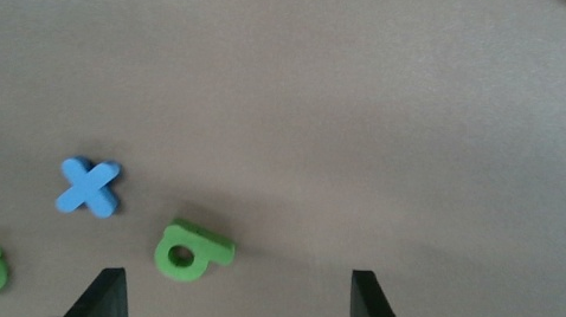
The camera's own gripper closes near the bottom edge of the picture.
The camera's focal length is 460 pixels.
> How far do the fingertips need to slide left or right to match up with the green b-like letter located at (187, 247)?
Estimate: 0.025m to the left.
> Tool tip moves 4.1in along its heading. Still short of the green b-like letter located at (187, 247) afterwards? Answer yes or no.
no
